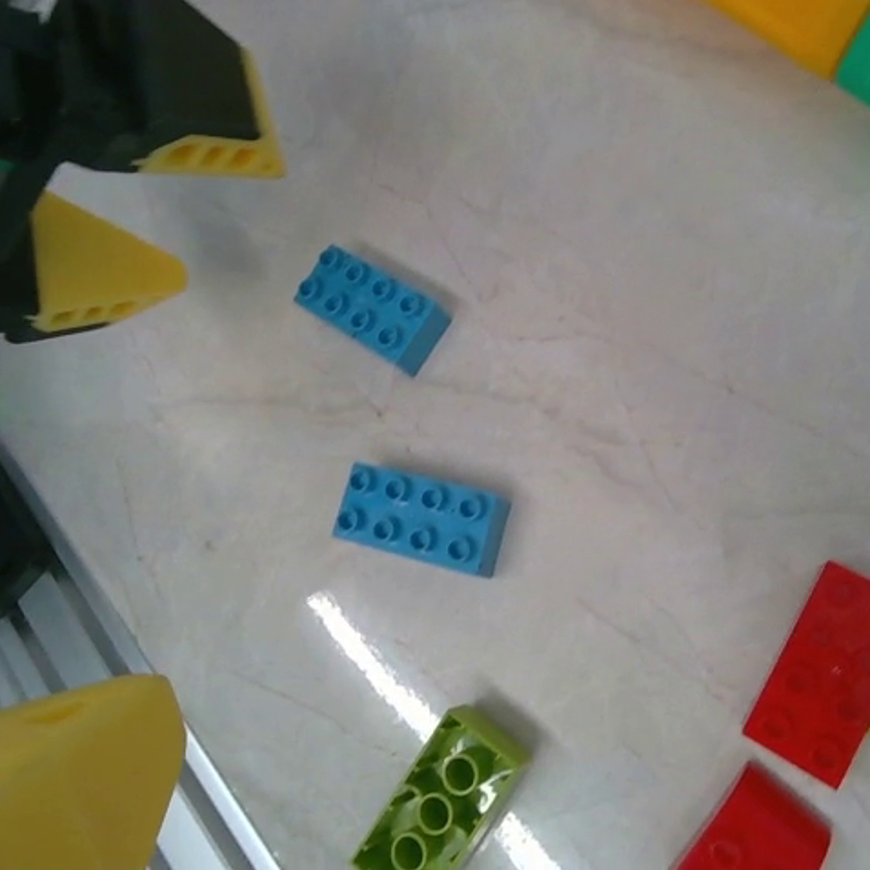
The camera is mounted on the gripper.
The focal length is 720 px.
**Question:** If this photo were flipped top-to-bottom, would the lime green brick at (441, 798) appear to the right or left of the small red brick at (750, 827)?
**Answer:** Left

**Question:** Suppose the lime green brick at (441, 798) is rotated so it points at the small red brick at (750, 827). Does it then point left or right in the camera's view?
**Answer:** Right

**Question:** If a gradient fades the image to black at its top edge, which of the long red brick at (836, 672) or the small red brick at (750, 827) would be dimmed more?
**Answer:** The long red brick

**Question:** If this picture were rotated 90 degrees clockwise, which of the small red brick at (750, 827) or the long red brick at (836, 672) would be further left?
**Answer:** The small red brick

